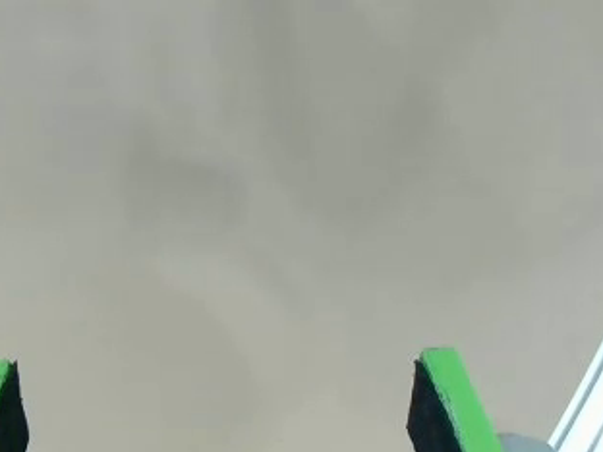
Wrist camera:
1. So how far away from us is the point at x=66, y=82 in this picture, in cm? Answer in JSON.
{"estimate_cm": 33.8}
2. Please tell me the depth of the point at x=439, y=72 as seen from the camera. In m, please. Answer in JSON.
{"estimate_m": 0.348}
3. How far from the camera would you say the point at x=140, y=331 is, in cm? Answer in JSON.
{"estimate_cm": 34.4}
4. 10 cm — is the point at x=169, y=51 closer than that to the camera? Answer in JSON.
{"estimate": false}
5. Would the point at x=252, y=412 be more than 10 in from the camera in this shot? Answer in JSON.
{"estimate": true}
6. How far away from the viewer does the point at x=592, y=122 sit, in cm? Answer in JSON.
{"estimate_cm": 35.3}
